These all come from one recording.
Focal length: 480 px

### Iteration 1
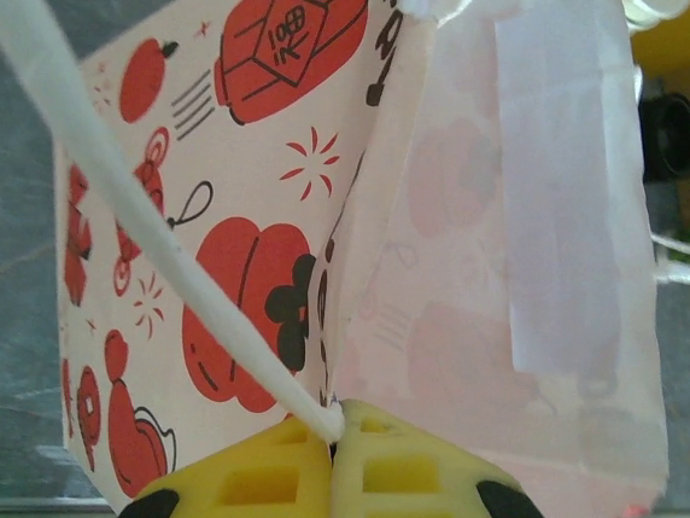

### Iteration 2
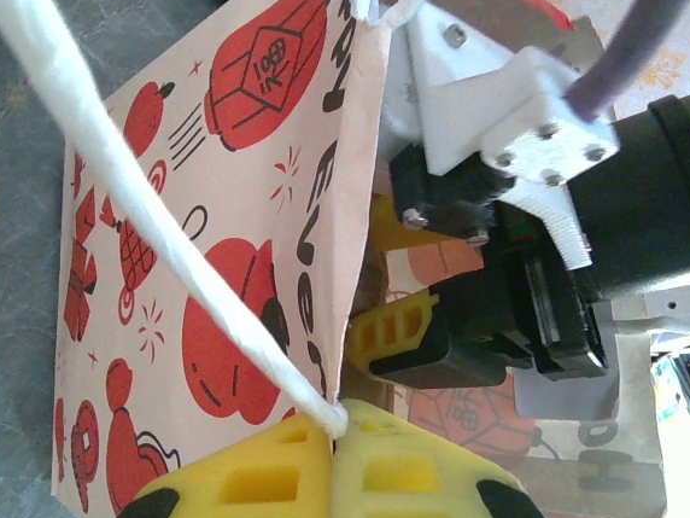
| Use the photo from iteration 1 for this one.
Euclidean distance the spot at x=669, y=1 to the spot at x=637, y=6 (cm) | 2.8 |

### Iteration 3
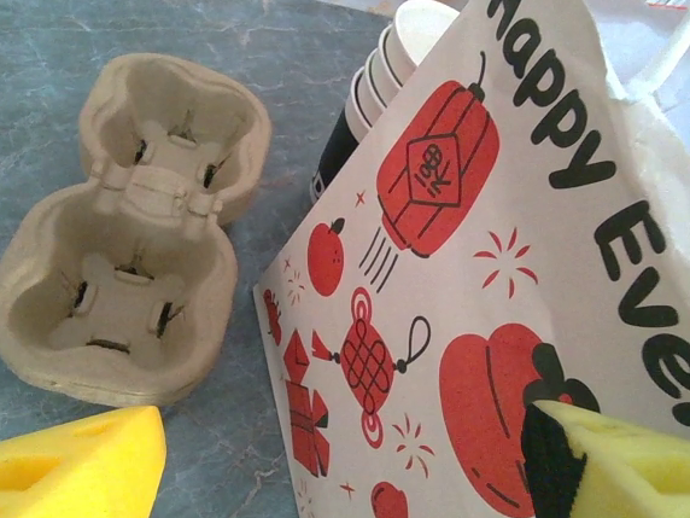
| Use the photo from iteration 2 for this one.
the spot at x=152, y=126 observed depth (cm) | 19.4 |
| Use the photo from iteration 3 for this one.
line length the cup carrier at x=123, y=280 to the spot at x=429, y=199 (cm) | 18.7 |

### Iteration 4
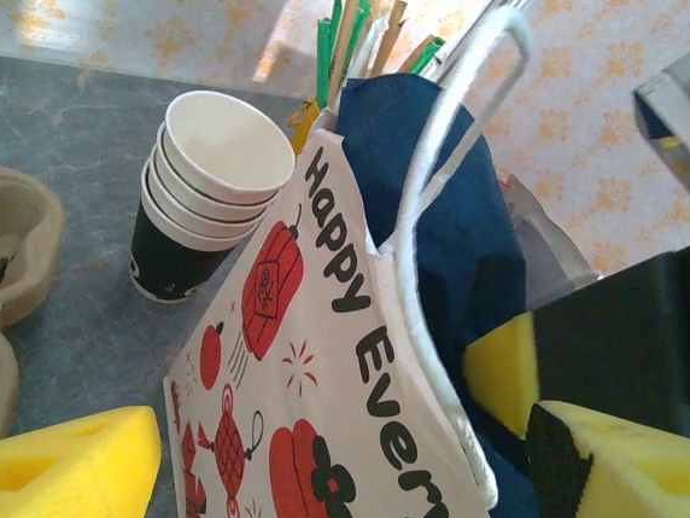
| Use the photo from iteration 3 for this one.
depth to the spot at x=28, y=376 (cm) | 19.9 |
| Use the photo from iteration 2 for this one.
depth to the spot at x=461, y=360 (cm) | 15.2 |
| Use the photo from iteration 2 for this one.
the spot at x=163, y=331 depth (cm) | 16.5 |
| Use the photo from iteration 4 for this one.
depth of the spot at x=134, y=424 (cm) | 8.5 |
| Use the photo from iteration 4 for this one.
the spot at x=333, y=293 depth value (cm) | 15.2 |
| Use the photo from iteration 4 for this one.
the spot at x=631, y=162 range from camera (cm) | 66.6 |
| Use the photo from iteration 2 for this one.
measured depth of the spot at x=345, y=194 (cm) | 9.5 |
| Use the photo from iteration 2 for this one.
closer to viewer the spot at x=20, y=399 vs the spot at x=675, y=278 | spot at x=675, y=278 |
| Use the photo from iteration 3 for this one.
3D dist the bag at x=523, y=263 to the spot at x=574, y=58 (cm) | 5.5 |
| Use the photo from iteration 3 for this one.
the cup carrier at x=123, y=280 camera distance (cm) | 26.7 |
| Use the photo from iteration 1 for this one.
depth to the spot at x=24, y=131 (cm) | 29.5 |
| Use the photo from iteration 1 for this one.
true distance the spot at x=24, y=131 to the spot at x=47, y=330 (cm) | 12.8 |
